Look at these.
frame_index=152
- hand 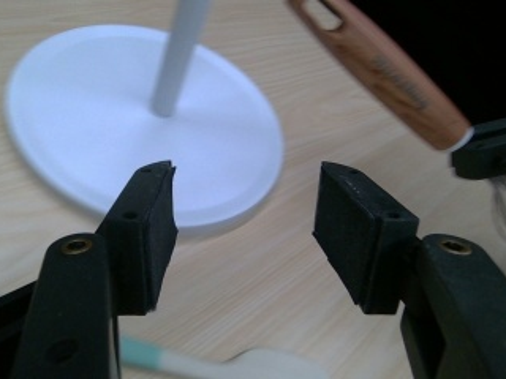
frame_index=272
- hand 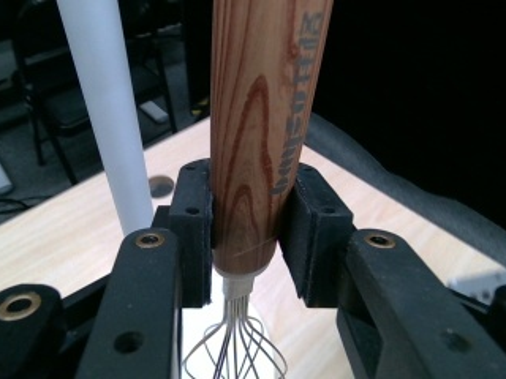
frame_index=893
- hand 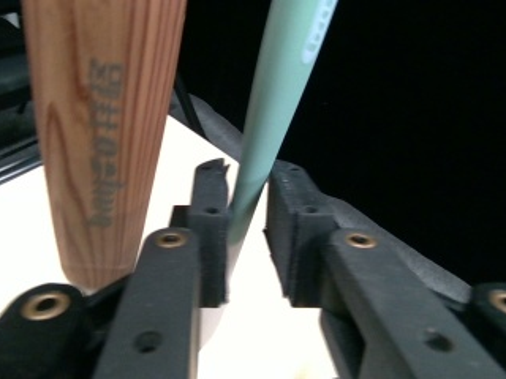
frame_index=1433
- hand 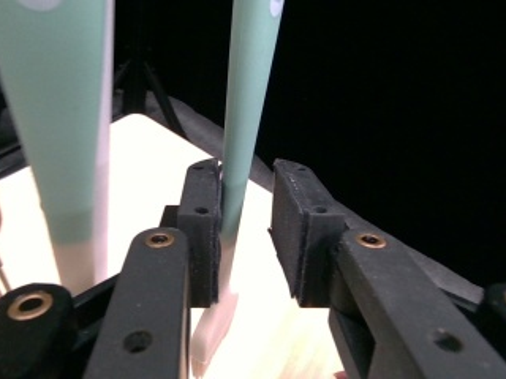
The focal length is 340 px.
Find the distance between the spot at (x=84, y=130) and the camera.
Relative to the camera, the spot at (x=84, y=130) sits at a depth of 6.6 cm.
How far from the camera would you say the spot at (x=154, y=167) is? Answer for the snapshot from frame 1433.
The spot at (x=154, y=167) lies at roughly 55.4 cm from the camera.
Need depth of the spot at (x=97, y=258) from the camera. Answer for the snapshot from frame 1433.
The distance from the camera to the spot at (x=97, y=258) is 9.5 cm.
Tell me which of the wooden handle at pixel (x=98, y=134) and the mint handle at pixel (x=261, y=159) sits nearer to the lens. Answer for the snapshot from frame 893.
When the wooden handle at pixel (x=98, y=134) and the mint handle at pixel (x=261, y=159) are compared by distance to the camera, the closer is the wooden handle.
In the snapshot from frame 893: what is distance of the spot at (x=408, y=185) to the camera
Looking through the camera, the spot at (x=408, y=185) is about 124.3 cm away.
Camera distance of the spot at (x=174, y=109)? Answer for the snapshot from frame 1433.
Measured from the camera, the spot at (x=174, y=109) is 167.1 cm away.
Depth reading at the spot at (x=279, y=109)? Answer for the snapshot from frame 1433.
The image puts the spot at (x=279, y=109) at a depth of 134.4 cm.
